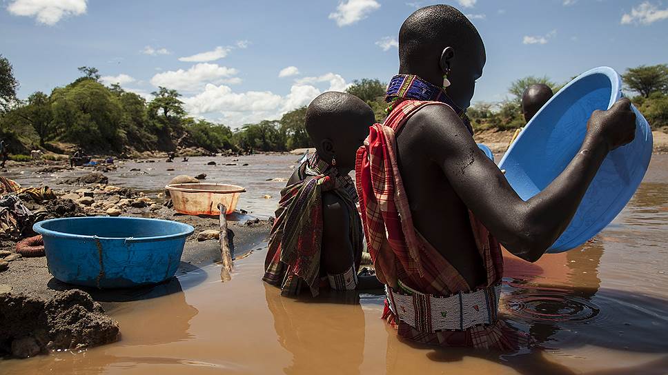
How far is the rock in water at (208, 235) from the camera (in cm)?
499.2
